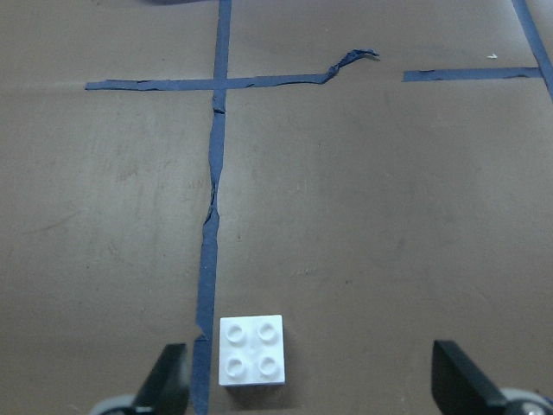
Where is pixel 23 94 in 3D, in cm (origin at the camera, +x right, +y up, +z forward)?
(-19.2, 8.5, 30.1)

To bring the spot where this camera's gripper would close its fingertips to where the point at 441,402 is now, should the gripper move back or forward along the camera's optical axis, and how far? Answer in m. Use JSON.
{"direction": "back", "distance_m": 0.022}

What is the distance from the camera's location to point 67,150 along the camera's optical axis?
0.910ft

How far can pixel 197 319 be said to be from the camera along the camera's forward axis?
0.225 metres

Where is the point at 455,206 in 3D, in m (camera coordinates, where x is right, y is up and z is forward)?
(0.110, 0.001, 0.249)

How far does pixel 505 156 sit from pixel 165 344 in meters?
0.241

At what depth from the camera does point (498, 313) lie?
221 mm

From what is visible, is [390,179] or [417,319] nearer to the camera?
[417,319]

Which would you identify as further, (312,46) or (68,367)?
(312,46)

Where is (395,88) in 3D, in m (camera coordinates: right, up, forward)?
(0.084, 0.086, 0.290)

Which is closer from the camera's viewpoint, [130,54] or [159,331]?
[159,331]

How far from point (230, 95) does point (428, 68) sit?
0.484 feet

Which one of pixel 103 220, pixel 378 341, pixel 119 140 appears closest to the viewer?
pixel 378 341

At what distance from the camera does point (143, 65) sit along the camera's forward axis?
1.014 ft

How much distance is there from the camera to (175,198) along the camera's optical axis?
0.259 metres

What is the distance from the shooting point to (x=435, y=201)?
25.1cm

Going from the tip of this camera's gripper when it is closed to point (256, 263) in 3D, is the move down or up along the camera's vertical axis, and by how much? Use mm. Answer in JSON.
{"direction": "up", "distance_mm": 25}

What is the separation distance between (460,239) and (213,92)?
0.195 meters

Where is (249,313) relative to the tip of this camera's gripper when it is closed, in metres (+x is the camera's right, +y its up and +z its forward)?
(-0.028, -0.002, 0.066)

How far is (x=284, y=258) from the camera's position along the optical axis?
23.9 centimetres

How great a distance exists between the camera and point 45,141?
0.282 m

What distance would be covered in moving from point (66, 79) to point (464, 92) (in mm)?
295

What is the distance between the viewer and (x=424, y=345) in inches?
8.47

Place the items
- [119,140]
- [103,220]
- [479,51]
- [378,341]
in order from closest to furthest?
1. [378,341]
2. [103,220]
3. [119,140]
4. [479,51]

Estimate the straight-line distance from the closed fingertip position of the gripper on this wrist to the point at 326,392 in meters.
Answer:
0.061

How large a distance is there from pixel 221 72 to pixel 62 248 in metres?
0.166

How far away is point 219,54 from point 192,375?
230mm
